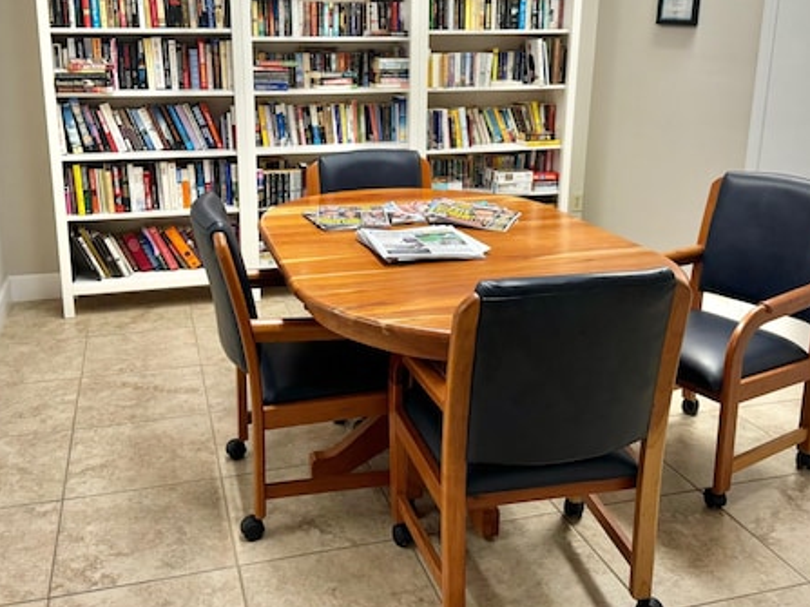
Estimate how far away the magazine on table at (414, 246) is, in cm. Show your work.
Endpoints: (365, 246), (480, 241)
True size ≈ 34.3 cm
Size in the image = √((480 - 365)² + (246 - 241)²) = 115 px
Focal length ≈ 800 px
Depth = focal length × true size / size in the image = 800 × 34.3 / 115 = 238.6 cm
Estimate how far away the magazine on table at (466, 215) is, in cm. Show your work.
Endpoints: (425, 208), (518, 220)
True size ≈ 32.5 cm
Size in the image = √((518 - 425)² + (220 - 208)²) = 94 px
Depth = focal length × true size / size in the image = 800 × 32.5 / 94 = 276.6 cm
